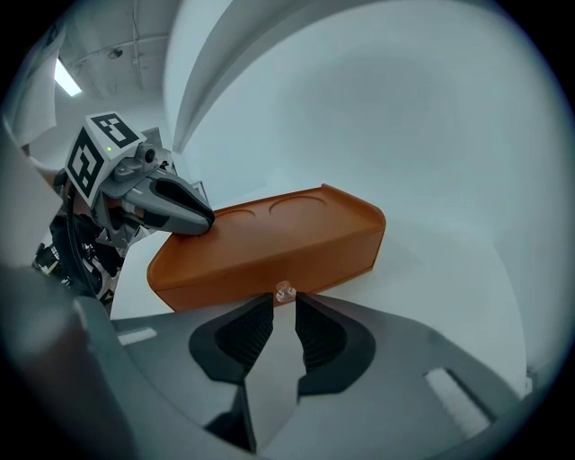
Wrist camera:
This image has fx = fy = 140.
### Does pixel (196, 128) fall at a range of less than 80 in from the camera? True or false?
True

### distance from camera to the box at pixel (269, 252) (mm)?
Its depth is about 123 mm.

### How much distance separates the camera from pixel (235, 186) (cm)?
I'd estimate 92.3 cm.

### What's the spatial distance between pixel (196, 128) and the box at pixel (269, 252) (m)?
Estimated: 1.631 m.

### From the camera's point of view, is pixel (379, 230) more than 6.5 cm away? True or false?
True

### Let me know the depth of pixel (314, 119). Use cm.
33.7 cm or so.

